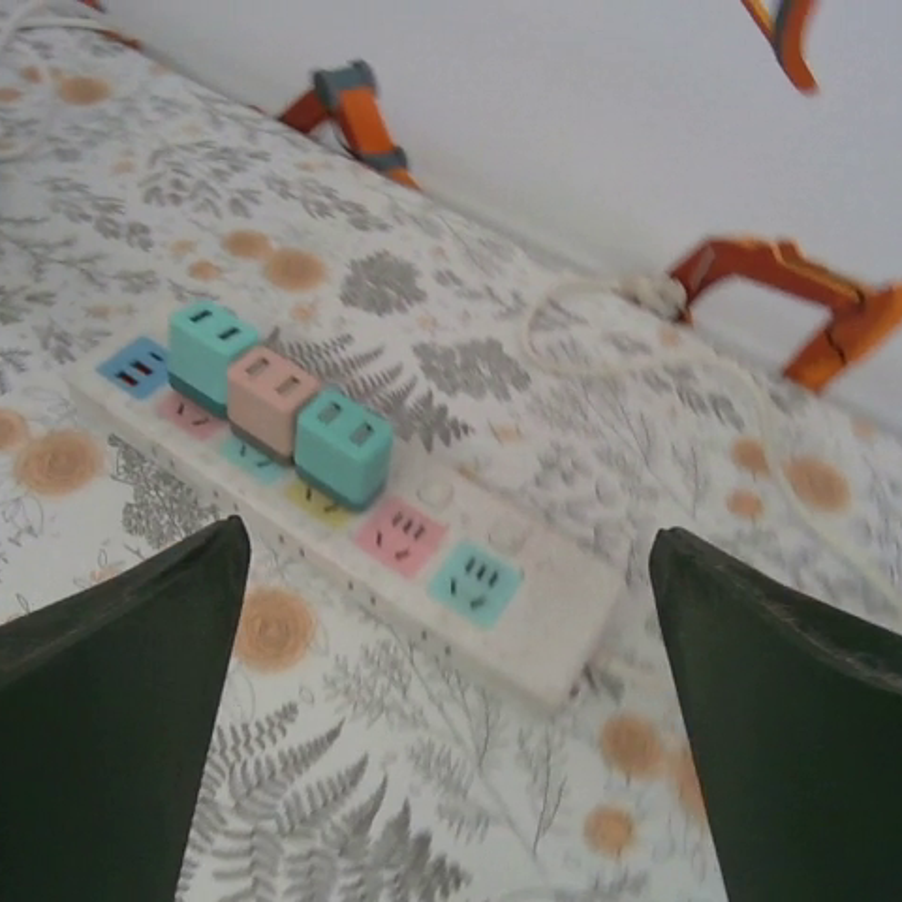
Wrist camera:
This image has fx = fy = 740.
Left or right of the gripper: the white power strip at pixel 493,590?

For the white power strip at pixel 493,590, it's right.

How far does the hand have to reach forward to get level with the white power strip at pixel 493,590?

That'd be 8.9 cm.

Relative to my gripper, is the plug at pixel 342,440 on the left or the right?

Looks like left.

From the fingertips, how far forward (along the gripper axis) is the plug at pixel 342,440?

Looks like 13.0 cm.

